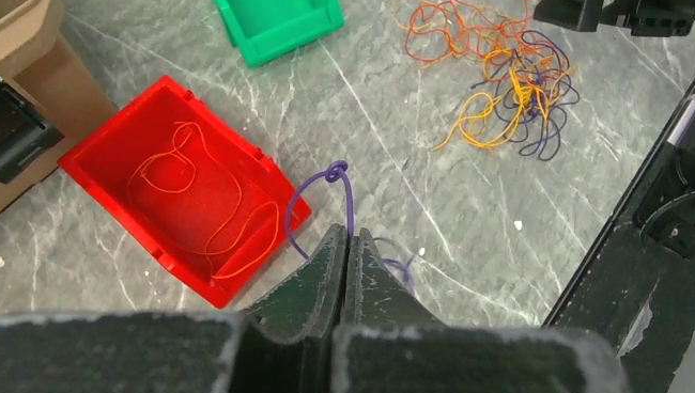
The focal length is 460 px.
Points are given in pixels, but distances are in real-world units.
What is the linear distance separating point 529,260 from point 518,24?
0.299 meters

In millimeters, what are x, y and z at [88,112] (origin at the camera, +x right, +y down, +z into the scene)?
(-248, -81, 451)

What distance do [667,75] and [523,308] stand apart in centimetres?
35.7

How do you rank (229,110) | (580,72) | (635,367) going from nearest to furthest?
(635,367) → (229,110) → (580,72)

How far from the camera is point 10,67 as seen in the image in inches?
12.85

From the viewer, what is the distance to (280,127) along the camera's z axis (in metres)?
0.500

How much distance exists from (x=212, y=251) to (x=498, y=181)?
302mm

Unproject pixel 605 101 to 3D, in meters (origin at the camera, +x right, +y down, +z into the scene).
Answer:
(0.306, -0.112, 0.525)

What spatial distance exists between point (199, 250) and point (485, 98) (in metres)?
0.350

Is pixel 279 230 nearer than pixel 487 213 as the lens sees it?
Yes

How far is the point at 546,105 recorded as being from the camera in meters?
0.520

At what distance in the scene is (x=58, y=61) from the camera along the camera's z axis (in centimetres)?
38.2

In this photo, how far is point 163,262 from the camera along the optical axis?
0.372 meters

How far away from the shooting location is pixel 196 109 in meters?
0.417

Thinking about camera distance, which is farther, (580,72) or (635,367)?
(580,72)

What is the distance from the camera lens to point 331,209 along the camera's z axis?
1.545ft

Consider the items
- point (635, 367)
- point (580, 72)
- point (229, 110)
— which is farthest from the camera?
point (580, 72)

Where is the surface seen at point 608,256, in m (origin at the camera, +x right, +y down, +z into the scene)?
(0.269, 0.062, 0.460)

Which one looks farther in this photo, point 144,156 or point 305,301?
point 144,156

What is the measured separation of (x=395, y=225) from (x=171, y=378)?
0.439m

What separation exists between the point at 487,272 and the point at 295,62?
1.025ft

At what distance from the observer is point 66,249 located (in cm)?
45.1

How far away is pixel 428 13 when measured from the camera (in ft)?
1.834
